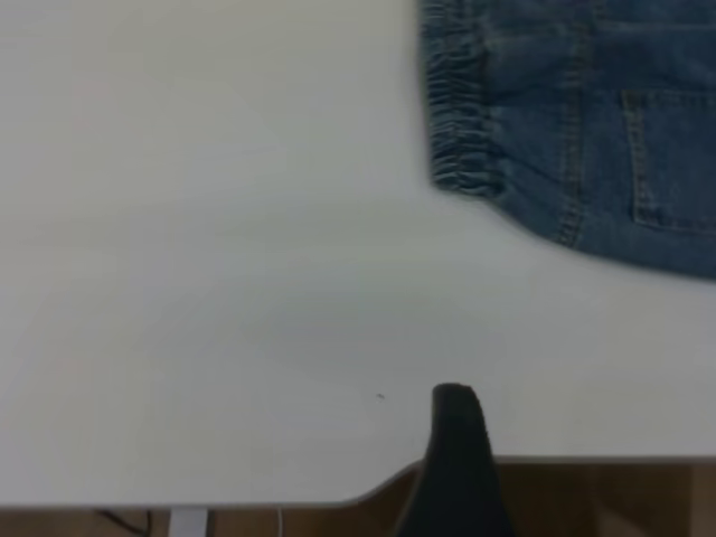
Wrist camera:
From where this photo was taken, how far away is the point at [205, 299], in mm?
~409 mm.
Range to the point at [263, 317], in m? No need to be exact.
~0.40 m.
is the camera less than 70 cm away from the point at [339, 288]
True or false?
True.
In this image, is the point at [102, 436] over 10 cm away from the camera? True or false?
True.
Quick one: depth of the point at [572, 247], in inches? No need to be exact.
~17 in.
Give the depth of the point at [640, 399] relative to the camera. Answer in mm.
~380 mm.
